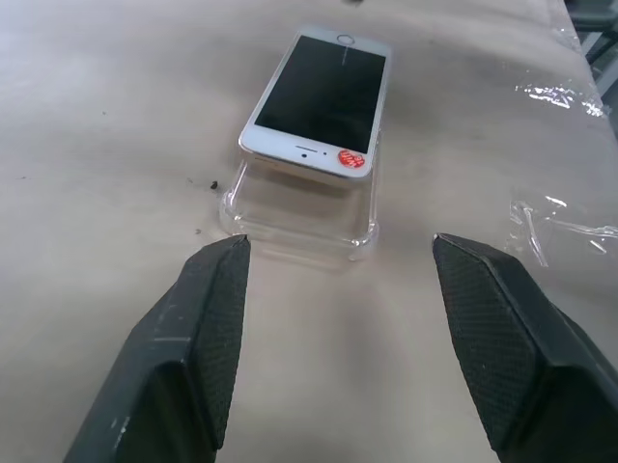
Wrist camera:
Which is at a greater distance from the camera, the point at (295, 142) or the point at (36, 47)? Use a full sentence.
In terms of distance to the camera, between the point at (295, 142) and the point at (36, 47) the larger belongs to the point at (36, 47).
How much distance separates the camera from the point at (170, 220)? Use a full sentence.
The point at (170, 220) appears at a camera distance of 13.9 cm.
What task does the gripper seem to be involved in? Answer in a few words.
Probably handling a phone and its case
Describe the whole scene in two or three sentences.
A white smartphone with a red sticker near one end rests partly on a clear, phone-shaped case on a plain greyish-beige surface. Two dark gripper fingers reach in from the bottom of the view. A piece of shiny clear plastic lies to the right, and a few small dark specks are on the surface.
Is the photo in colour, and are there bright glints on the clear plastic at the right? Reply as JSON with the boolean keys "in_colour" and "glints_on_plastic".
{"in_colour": true, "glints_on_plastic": true}
The case @ (299, 217) — depth? Use a full sentence.
From where the picture was taken, the case @ (299, 217) is about 14.9 cm away.
